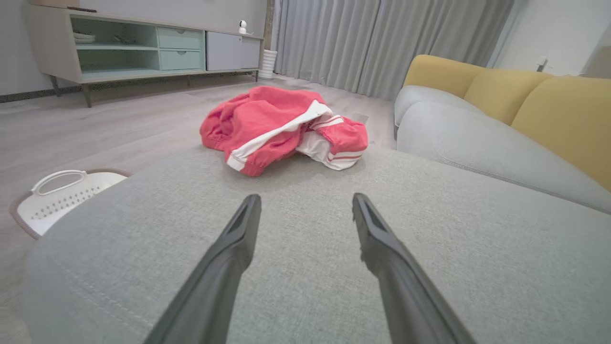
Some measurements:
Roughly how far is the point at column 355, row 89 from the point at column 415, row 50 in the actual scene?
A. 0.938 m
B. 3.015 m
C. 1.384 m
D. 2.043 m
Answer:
A
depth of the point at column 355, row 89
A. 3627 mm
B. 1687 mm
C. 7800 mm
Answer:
A
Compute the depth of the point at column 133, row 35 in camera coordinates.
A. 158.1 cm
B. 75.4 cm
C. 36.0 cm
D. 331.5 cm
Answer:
A
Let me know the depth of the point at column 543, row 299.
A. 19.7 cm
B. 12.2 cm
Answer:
A
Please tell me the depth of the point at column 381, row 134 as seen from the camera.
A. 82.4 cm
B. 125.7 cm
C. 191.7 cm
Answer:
C
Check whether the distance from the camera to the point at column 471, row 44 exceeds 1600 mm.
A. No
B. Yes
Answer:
B
